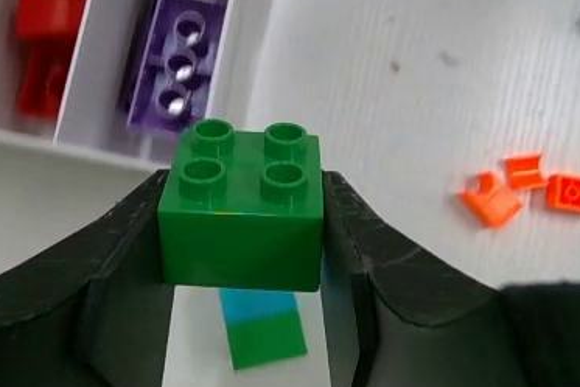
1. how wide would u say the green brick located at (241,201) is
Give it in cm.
Around 3.1 cm
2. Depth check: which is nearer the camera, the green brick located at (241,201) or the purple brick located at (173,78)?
The green brick
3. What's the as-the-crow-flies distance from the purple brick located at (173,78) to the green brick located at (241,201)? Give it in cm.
Around 14.8 cm
